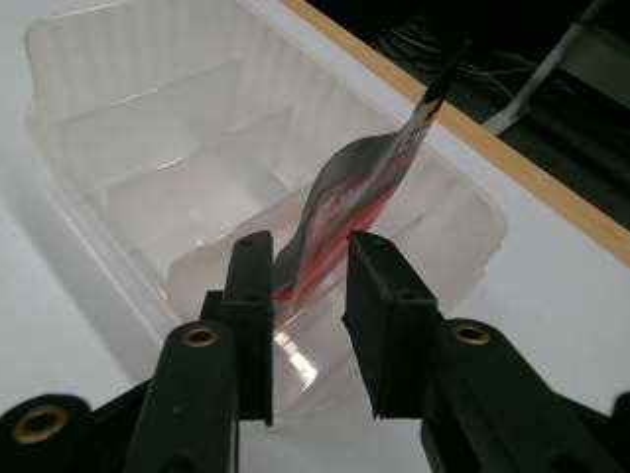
farther one between the surface at 603,168 and the bin wall near 103,89: The surface at 603,168.
camera range to the surface at 556,330: 30.5 cm.
more distant of the surface at 377,381 / the surface at 249,188: The surface at 249,188.
the bin wall near 103,89–the surface at 418,426 distance: 26.9 cm.
distant one of the surface at 418,426, the surface at 270,180: The surface at 270,180.
camera range to the surface at 10,58: 30.7 cm.
